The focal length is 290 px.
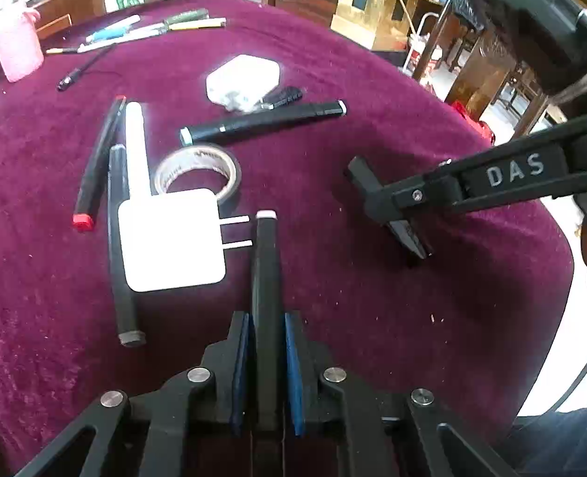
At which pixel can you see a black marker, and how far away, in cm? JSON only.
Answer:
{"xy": [265, 283], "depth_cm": 12.2}

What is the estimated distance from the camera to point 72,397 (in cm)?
10.2

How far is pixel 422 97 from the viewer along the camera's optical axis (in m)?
0.298

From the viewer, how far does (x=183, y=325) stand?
13.7 cm

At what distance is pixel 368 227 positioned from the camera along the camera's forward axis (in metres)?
0.185

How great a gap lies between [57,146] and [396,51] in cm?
241.5

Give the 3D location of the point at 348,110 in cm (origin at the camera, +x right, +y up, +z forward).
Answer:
(5.5, 12.3, 25.6)

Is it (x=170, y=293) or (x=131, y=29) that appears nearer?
(x=170, y=293)

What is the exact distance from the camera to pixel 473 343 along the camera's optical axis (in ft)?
0.495

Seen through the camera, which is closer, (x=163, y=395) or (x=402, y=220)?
(x=163, y=395)

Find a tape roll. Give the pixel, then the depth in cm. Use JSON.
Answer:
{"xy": [198, 170], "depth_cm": 19.1}

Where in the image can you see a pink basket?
(17, 48)

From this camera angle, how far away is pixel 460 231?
7.71 inches

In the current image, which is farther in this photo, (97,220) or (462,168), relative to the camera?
(97,220)

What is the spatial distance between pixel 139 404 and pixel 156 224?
8.4cm

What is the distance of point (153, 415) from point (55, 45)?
66.2 centimetres

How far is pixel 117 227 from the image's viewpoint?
144 millimetres

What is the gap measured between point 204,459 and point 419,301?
0.148 meters

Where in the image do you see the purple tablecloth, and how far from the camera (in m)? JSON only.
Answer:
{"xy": [373, 91], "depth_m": 0.284}

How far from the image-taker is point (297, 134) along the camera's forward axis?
0.737 ft

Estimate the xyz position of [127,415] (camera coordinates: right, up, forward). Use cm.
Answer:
(-4.3, -4.8, 5.7)
